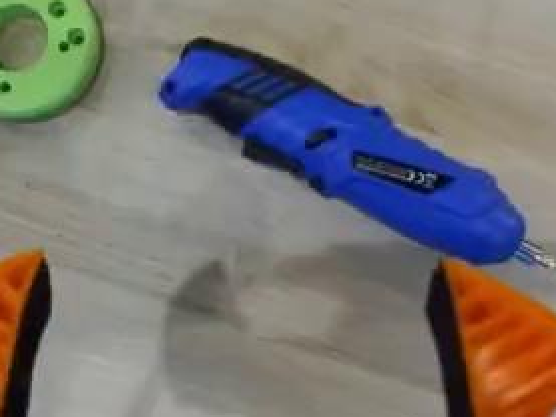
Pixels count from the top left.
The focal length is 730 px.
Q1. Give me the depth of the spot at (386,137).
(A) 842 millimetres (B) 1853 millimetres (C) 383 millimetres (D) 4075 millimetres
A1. C

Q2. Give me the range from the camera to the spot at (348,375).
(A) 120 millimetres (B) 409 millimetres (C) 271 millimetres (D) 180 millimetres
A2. B

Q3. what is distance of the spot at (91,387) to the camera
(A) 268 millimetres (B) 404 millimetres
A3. B

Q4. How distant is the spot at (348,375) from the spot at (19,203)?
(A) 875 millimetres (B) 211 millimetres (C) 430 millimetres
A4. B

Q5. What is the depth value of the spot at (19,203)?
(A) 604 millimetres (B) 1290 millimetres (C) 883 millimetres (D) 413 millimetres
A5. D

